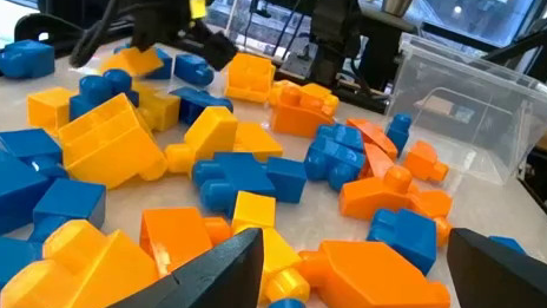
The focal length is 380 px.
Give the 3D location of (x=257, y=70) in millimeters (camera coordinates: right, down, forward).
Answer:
(-22, -128, 604)

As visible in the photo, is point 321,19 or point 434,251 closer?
point 434,251

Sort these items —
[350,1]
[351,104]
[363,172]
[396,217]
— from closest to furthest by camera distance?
[396,217], [363,172], [350,1], [351,104]

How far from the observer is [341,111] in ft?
2.271

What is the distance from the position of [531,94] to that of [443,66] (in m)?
0.128

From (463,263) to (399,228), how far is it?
253 millimetres

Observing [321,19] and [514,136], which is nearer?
[514,136]

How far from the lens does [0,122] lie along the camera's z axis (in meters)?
0.384

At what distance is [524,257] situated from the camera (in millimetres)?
77

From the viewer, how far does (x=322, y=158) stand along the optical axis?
0.429 metres

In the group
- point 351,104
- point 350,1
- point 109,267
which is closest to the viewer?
point 109,267

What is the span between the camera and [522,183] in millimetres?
605

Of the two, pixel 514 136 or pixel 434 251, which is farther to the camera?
pixel 514 136

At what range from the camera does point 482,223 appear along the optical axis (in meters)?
0.438

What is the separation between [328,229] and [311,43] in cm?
50.3

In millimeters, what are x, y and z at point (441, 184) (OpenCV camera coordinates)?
(237, 43, 514)

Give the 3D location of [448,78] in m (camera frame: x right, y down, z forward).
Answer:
(0.255, -0.110, 0.538)

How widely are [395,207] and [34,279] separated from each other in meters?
0.310

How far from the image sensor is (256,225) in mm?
292

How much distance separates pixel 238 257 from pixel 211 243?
7.82 inches

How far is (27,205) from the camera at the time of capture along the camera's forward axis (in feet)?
0.896

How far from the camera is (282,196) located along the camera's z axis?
38.1cm

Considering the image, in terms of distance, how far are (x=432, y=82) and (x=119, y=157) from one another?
1.433 feet
